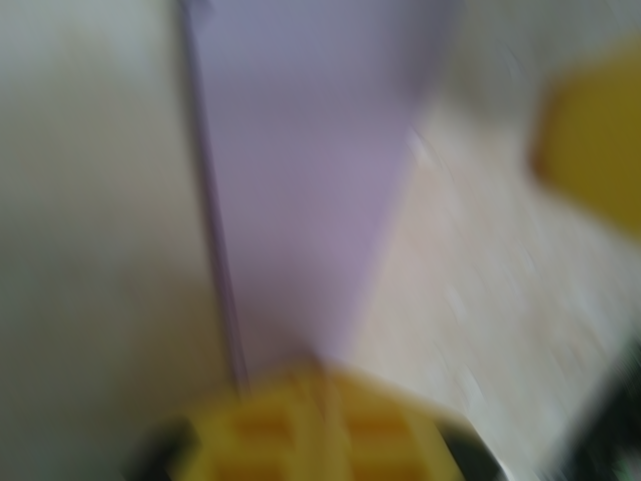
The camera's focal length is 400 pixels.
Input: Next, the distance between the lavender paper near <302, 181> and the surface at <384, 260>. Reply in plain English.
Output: The surface at <384, 260> lies at a distance from the lavender paper near <302, 181> of about 1.4 in.
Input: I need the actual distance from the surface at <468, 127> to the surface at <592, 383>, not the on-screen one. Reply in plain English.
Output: The distance from the surface at <468, 127> to the surface at <592, 383> is 9.1 in.
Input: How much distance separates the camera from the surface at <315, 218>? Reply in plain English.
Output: Seen from the camera, the surface at <315, 218> lies at a depth of 3.4 in.
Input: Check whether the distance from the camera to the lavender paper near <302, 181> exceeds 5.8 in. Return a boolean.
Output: false
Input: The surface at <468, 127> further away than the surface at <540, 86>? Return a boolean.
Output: false
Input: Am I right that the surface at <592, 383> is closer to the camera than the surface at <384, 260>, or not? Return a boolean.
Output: false
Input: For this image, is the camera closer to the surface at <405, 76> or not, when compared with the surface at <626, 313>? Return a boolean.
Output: true
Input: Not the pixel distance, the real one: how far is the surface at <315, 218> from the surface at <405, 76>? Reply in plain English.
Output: The estimated distance from the surface at <405, 76> to the surface at <315, 218> is 1.7 in.
